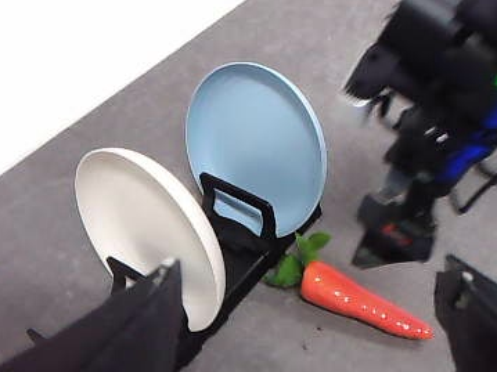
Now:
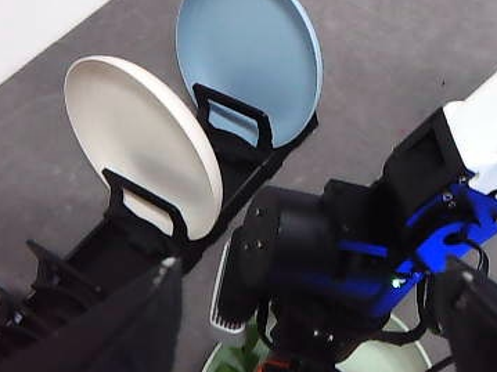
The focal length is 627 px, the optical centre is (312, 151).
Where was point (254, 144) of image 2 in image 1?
[257, 233]
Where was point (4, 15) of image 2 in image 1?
[20, 102]
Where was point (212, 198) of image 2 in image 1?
[214, 286]
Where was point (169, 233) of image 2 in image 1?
hidden
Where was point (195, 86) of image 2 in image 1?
[202, 175]
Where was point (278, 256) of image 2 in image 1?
moved
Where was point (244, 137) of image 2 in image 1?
[248, 226]
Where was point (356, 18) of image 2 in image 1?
[360, 110]
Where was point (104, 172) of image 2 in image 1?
[108, 260]
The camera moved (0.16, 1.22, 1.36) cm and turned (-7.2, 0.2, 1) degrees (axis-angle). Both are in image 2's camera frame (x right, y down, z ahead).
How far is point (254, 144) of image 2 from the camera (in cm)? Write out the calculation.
In image 1: (257, 233)
Lens distortion: small
With the camera's turn undone = (257, 233) rotated by (7.2, -0.2, -1) degrees = (256, 155)
Parallax in y = 155 - 144 = 11 px
Pixels from centre = 155 - 151 = 4 px
Depth = (focal length * move down - pixels from centre * move ahead) / parallax = (627 * 1.22 - 4 * 1.36) / 11 = (764.94 - 5.44) / 11 = 759.5 / 11 = 69.0 cm
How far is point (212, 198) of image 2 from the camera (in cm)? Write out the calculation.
In image 1: (214, 286)
Lens distortion: small
With the camera's turn undone = (214, 286) rotated by (7.2, -0.2, -1) degrees = (215, 207)
Parallax in y = 207 - 198 = 9 px, too small to triangulate
Depth by eye: about 56.7 cm
